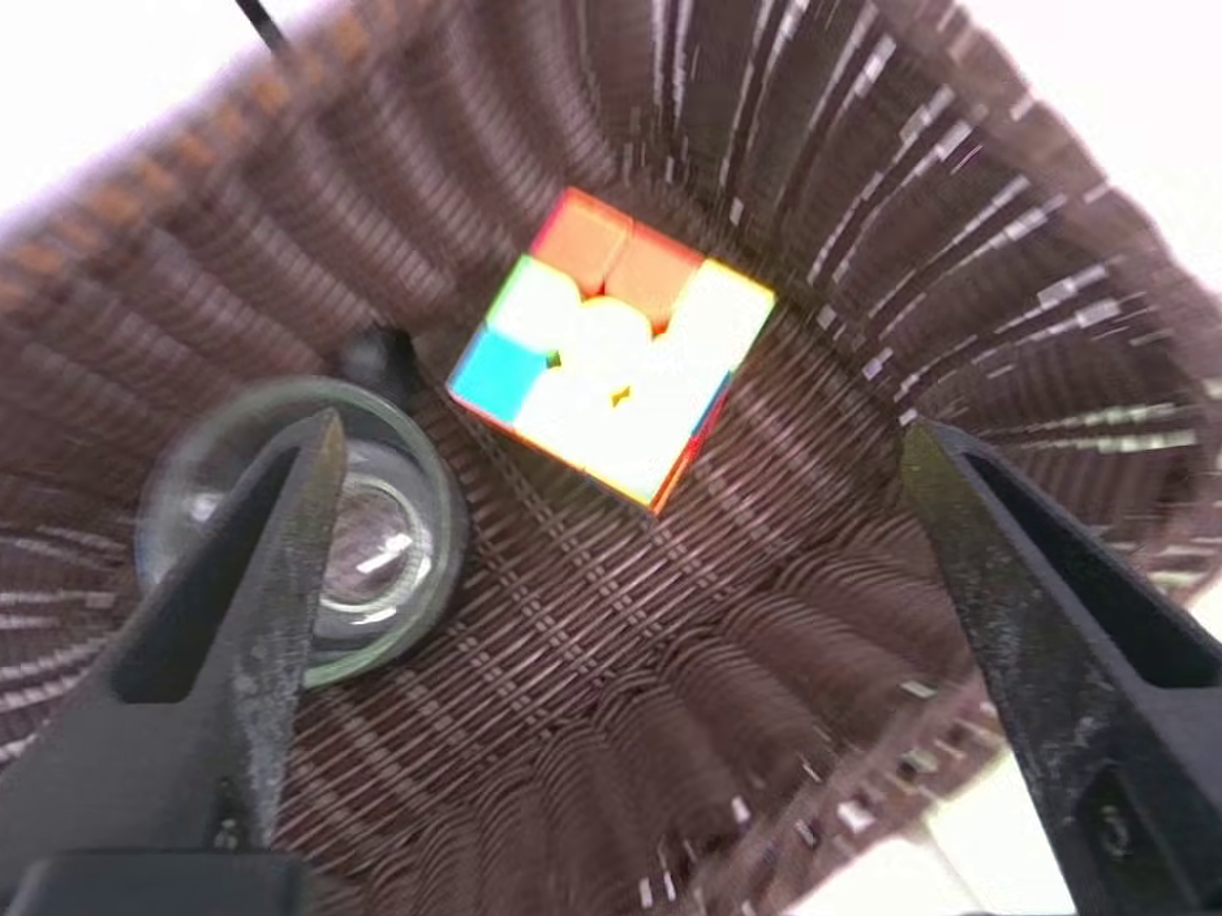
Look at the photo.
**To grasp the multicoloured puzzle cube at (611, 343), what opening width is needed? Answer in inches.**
2.3 inches

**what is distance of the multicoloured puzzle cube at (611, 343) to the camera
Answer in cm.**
20.0 centimetres

